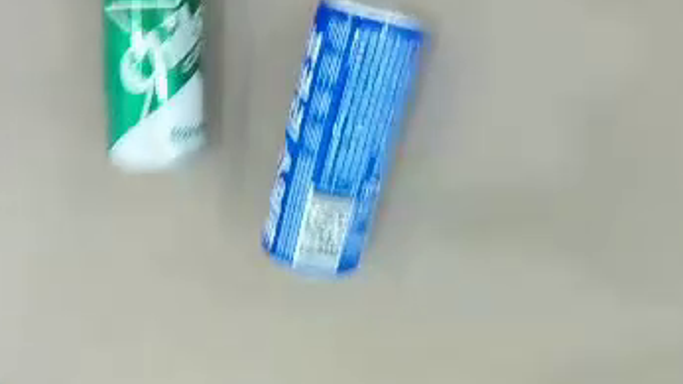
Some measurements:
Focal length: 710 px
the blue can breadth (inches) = 2
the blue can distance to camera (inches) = 12
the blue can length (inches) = 5
